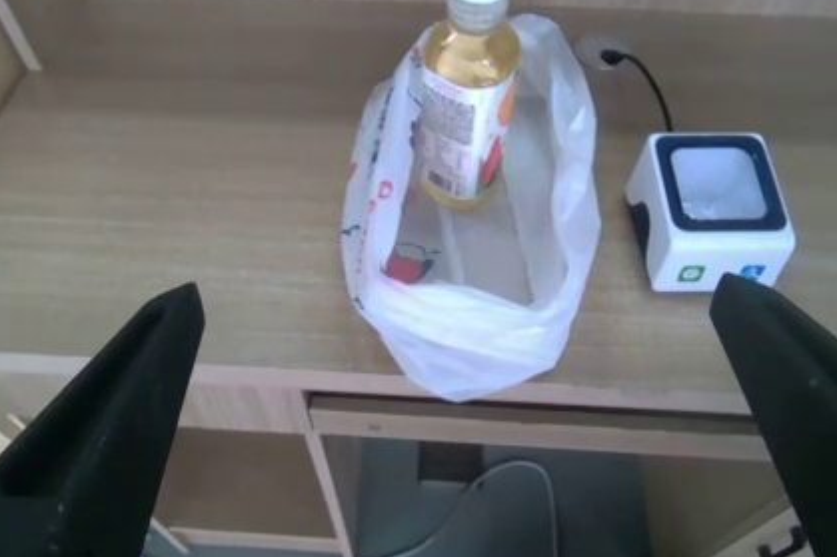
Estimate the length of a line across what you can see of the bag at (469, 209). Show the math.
True size ≈ 18.3 cm
Endpoints: (344, 216), (595, 202)
Size in the image = √((595 - 344)² + (216 - 202)²) = 251 px
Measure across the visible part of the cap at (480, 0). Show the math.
True size ≈ 3.7 cm
Endpoints: (448, 0), (508, 0)
Size in the image = 508 - 448 = 60 px
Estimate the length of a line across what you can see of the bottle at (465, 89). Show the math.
True size ≈ 6.5 cm
Endpoints: (421, 83), (514, 96)
Size in the image = √((514 - 421)² + (96 - 83)²) = 94 px
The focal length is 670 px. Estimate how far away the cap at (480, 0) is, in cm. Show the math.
Distance from the camera = focal length · true size / size in the image = 670 · 3.7 / 60 = 41.3 cm
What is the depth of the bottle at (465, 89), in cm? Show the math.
Distance from the camera = focal length · true size / size in the image = 670 · 6.5 / 94 = 46.3 cm
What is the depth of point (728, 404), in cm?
45.8
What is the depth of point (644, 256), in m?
0.503
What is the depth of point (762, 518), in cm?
72.7
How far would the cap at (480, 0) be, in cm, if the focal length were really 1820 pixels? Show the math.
Distance from the camera = focal length · true size / size in the image = 1820 · 3.7 / 60 = 112.2 cm
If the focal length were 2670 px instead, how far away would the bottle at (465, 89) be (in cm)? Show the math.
Distance from the camera = focal length · true size / size in the image = 2670 · 6.5 / 94 = 184.6 cm
